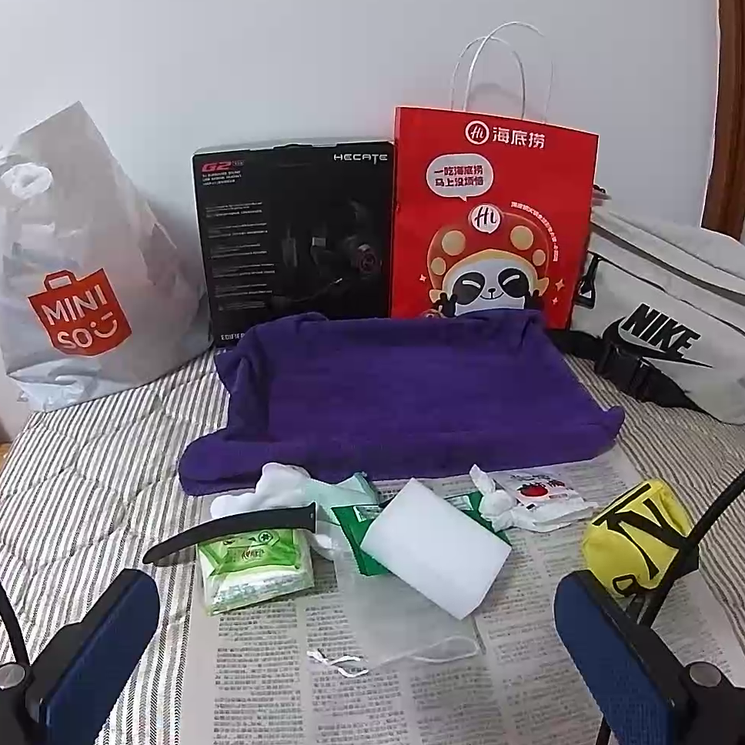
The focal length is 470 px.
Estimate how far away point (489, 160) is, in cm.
43.0
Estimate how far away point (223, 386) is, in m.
0.493
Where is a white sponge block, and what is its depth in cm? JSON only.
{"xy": [423, 537], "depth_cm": 27.9}
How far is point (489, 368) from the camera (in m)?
0.507
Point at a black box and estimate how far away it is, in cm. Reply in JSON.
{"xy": [295, 222], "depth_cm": 46.2}
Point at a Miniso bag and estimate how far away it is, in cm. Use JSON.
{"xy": [89, 294], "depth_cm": 37.7}
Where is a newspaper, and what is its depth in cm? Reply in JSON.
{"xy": [282, 739], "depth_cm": 22.2}
